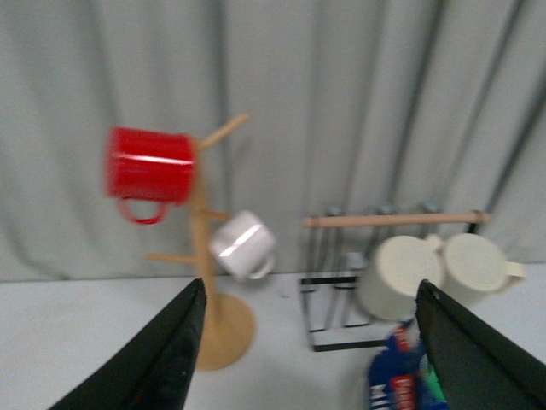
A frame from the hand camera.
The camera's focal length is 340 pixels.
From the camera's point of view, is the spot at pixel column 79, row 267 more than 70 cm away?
No.
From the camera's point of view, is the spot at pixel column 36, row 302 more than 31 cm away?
Yes.
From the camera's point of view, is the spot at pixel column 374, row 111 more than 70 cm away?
No.
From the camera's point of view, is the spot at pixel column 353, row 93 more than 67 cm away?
No.
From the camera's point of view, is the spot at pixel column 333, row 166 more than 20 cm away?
Yes.
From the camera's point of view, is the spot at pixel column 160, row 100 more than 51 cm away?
No.
